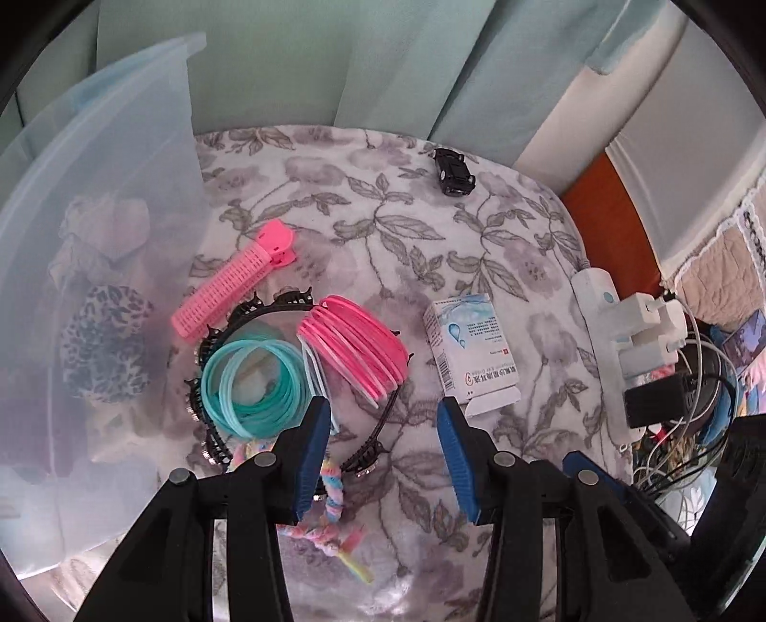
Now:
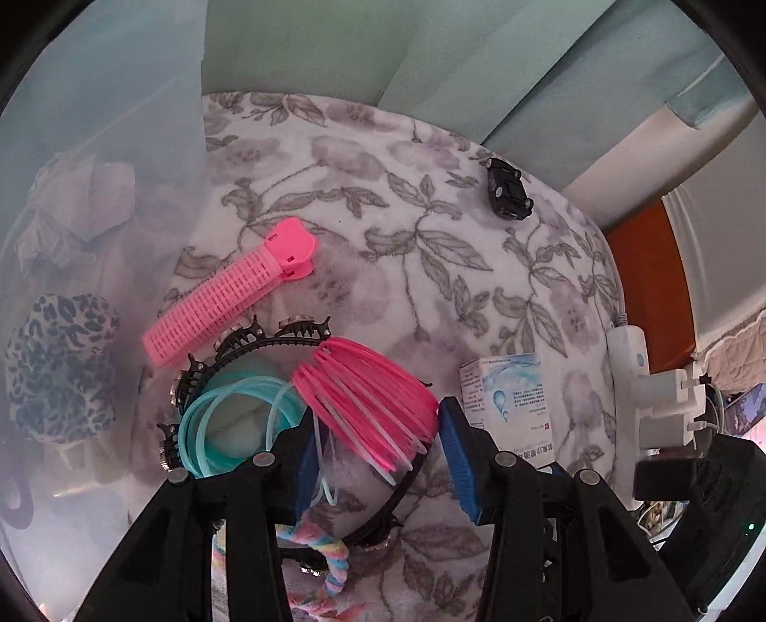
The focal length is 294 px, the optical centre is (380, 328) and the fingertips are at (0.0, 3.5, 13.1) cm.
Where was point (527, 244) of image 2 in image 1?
[477, 214]
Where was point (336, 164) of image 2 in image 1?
[305, 178]
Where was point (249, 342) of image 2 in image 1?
[252, 312]
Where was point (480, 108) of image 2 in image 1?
[418, 109]
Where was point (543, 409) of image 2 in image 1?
[499, 337]
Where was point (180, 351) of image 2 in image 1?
[200, 324]
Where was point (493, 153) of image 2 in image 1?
[439, 145]
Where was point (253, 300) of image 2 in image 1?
[252, 283]
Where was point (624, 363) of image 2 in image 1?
[590, 302]
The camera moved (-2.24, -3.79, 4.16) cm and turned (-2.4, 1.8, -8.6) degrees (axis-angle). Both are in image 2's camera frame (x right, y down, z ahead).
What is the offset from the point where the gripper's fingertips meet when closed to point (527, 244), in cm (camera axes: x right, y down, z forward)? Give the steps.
Match in image 1: (477, 214)
Lens distortion: too large to triangulate
Depth by eye: about 22.8 cm
Right of the camera: about 13.0 cm
Down from the camera: about -7.4 cm
From the fingertips = (right, down, depth) - fingertips = (13.0, -7.4, 22.8) - (0.0, 3.5, 13.1) = (13.0, -10.9, 9.7) cm
Between the fingers? no
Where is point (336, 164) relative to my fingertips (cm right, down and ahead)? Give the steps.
Match in image 1: (305, 178)
Lens distortion: too large to triangulate
Depth by eye: about 19.8 cm
Right of the camera: about -3.3 cm
Down from the camera: about -12.5 cm
From the fingertips = (right, down, depth) - fingertips = (-3.3, -12.5, 19.8) - (0.0, 3.5, 13.1) = (-3.3, -16.0, 6.7) cm
Between the fingers? no
